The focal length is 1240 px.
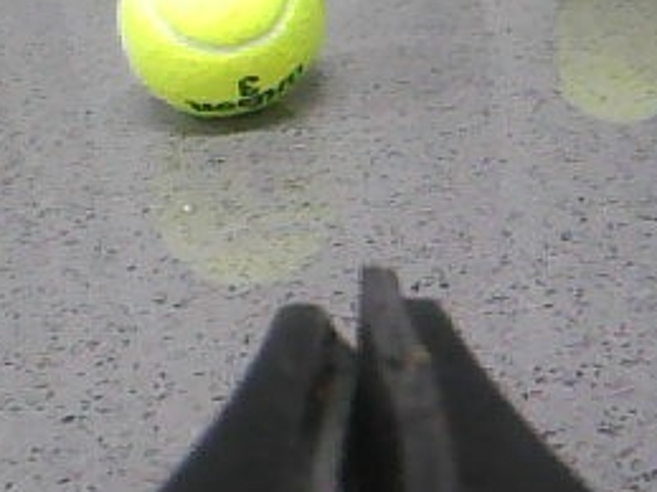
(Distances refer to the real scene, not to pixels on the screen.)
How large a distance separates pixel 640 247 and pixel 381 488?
23.1 cm

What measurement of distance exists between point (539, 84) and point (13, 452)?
0.748 ft

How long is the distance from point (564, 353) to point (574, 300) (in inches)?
0.87

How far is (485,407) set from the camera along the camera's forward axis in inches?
3.83

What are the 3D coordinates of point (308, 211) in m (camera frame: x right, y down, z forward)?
(-0.006, -0.010, 0.363)

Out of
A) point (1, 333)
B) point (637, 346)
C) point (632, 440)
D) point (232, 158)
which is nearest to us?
point (632, 440)

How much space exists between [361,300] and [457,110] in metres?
0.300

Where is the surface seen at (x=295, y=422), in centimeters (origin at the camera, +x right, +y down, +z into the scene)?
(-0.2, 1.3, 9.6)

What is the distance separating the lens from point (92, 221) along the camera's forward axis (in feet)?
1.228

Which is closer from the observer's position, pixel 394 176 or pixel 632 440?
pixel 632 440

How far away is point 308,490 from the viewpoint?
0.085m

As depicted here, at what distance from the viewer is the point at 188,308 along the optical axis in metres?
0.322

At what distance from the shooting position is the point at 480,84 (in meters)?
0.434

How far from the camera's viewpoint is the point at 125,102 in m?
0.461

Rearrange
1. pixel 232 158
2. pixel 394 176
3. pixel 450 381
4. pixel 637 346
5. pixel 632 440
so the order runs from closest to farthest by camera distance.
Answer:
1. pixel 450 381
2. pixel 632 440
3. pixel 637 346
4. pixel 394 176
5. pixel 232 158

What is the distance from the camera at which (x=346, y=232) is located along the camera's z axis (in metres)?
0.349

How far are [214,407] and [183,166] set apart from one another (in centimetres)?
13.7

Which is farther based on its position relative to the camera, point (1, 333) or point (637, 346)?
point (1, 333)

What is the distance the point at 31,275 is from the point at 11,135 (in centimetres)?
11.1

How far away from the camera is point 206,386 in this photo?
29.0cm

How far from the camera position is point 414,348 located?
108mm

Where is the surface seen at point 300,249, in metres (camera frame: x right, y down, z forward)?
(-0.008, 0.001, 0.344)

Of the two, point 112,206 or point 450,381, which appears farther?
point 112,206
